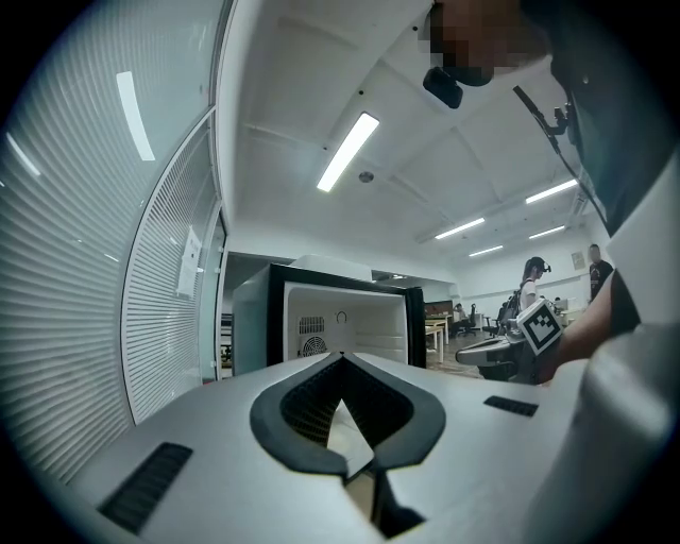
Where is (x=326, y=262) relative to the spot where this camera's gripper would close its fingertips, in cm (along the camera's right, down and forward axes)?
(-3.5, -7.9, 24.2)

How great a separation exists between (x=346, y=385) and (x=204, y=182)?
166.1 centimetres

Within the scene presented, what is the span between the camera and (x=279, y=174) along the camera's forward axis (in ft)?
7.809

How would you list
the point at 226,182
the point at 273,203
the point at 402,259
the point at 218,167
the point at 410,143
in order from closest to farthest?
1. the point at 218,167
2. the point at 226,182
3. the point at 410,143
4. the point at 273,203
5. the point at 402,259

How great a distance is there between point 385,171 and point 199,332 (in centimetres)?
346.1

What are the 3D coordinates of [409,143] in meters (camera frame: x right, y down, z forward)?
(1.097, -2.043, 1.978)

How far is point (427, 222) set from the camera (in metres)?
3.780

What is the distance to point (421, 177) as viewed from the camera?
2.565 m

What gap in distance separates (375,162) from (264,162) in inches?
71.59

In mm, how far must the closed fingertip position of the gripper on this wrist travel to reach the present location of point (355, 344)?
495

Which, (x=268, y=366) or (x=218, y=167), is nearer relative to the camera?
(x=268, y=366)

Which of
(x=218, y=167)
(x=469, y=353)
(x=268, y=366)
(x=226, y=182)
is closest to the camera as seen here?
(x=268, y=366)

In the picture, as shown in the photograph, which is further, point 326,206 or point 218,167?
point 326,206

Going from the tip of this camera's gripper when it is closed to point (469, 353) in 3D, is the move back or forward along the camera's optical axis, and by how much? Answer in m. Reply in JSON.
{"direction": "forward", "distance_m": 0.113}

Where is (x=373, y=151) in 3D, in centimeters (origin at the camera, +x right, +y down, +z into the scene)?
(54.6, -196.8, 216.3)

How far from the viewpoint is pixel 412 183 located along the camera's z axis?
271.3 centimetres

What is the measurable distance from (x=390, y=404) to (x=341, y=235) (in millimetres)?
3564

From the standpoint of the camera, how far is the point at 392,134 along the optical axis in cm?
186.1

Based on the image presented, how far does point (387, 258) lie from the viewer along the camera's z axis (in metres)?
4.019

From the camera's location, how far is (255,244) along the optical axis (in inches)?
100.68

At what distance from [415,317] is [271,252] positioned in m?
2.691

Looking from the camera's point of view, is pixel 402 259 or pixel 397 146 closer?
pixel 397 146

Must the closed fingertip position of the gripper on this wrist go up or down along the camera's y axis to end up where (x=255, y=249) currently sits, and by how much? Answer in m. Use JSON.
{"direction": "up", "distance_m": 0.490}

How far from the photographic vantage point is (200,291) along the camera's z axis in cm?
122.9

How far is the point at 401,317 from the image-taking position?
456mm

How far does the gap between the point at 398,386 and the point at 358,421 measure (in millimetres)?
48

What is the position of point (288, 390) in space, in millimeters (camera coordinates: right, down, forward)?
(-23, 53, 62)
